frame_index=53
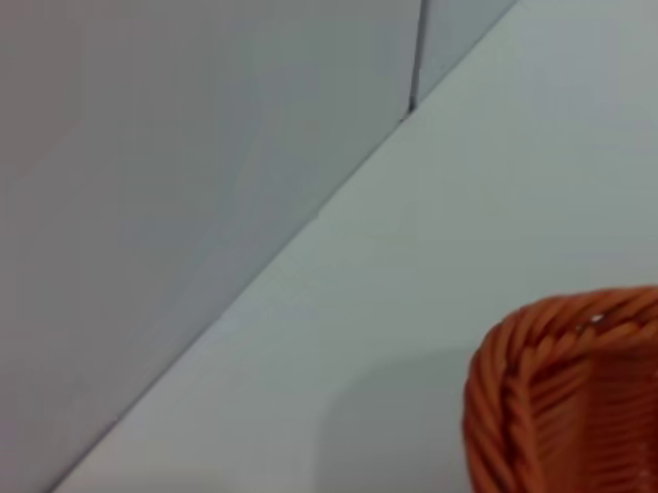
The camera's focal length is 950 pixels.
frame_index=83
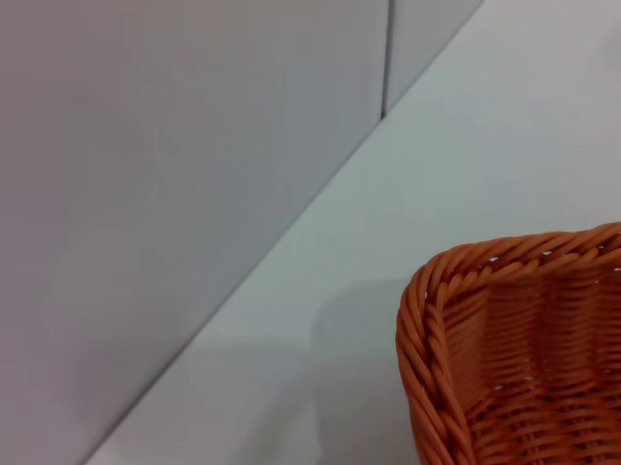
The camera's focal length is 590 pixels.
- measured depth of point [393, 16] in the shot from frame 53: 313 mm
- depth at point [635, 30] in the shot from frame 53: 412 mm
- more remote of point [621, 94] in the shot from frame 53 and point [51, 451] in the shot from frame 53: Point [621, 94] in the shot from frame 53
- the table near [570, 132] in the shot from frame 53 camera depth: 383 mm
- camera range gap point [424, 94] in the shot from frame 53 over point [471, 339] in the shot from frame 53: 56 mm
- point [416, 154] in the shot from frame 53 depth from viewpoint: 377 mm
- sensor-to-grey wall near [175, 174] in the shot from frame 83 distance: 209 mm
